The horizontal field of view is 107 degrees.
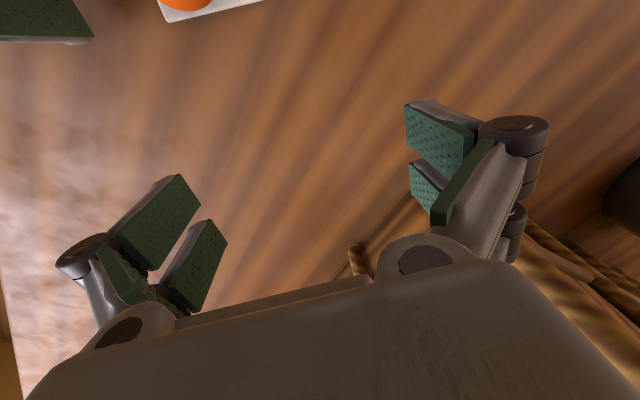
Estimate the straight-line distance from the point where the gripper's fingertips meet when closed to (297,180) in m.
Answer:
0.087

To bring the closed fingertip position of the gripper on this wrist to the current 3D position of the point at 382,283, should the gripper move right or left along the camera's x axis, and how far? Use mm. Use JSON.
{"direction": "right", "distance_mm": 19}

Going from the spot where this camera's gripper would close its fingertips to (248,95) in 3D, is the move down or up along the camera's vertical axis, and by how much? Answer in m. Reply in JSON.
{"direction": "up", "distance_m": 0.067}

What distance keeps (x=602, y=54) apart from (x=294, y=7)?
0.229 meters

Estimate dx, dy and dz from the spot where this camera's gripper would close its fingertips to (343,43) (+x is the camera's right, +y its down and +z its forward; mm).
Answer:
(25, -96, 32)

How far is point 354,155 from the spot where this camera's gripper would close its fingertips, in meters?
0.092

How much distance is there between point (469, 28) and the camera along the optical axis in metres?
0.162

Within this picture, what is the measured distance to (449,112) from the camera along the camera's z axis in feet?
0.283

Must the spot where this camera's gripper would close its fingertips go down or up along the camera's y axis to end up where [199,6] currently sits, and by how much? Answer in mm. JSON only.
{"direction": "up", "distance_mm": 91}

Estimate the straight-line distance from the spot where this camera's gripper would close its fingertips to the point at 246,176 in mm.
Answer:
97

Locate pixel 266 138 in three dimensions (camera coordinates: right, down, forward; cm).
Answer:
(-4.3, -4.9, 19.1)

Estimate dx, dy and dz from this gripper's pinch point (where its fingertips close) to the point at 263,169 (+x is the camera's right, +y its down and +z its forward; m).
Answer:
(-0.039, -0.017, 0.077)

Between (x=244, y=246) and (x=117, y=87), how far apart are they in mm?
164

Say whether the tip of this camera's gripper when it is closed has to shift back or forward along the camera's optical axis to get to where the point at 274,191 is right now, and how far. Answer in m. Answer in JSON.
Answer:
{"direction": "forward", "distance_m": 0.090}

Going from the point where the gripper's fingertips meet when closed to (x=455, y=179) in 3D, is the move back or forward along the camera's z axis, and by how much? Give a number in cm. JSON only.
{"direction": "back", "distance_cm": 7.3}

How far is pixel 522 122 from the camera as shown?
0.065 m

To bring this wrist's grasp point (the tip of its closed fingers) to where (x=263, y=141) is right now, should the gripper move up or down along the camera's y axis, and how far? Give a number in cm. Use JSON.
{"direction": "up", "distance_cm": 3.8}

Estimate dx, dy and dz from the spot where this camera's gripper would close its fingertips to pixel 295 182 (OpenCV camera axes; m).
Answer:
(-0.013, -0.007, 0.087)

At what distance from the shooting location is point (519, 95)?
19.0cm

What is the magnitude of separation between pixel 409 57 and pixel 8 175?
0.319 meters
